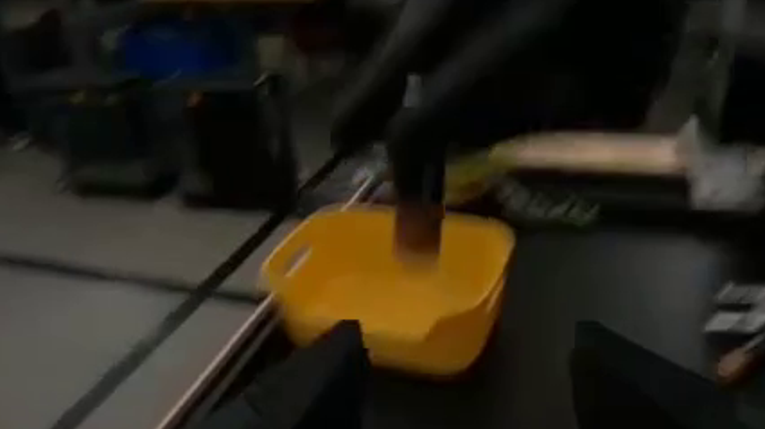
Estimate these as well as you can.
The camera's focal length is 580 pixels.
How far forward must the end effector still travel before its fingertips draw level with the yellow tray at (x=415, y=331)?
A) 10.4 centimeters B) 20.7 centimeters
B
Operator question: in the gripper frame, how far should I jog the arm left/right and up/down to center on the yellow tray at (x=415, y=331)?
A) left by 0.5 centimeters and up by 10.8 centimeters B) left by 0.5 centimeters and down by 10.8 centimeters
B
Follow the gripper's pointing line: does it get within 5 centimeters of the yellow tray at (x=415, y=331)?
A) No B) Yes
A
